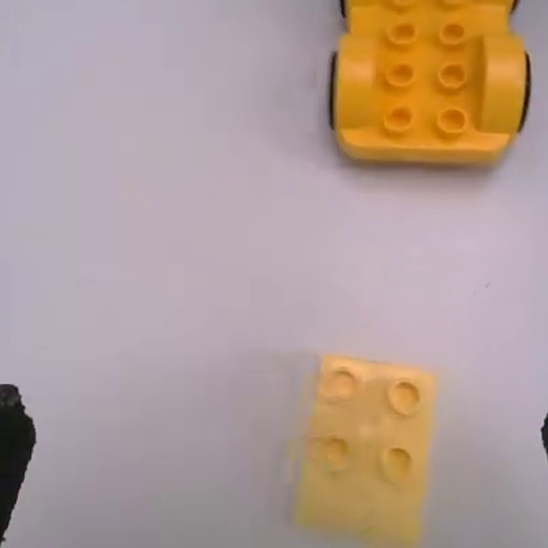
End effector frame, image vertical: up or down toward the small yellow block @ (368, 439)? down
What distance along the pointing axis separates the jaws from the small yellow block @ (368, 439)? Use centimetres. Number only. 2.9
Would you say the small yellow block @ (368, 439) is left or right of the gripper? right
